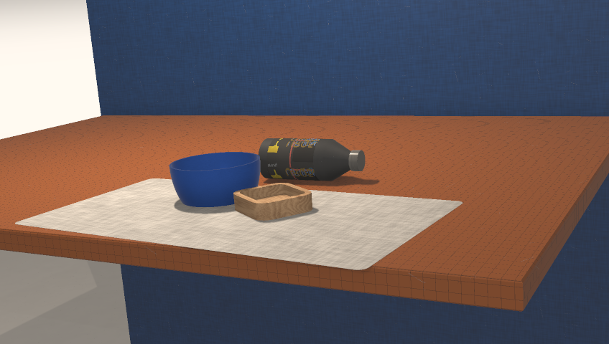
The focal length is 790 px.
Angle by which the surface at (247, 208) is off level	90 deg
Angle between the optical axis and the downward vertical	78 deg
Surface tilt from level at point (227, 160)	85 deg
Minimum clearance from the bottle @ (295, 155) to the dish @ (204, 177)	3.1 centimeters
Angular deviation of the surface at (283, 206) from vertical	0 deg
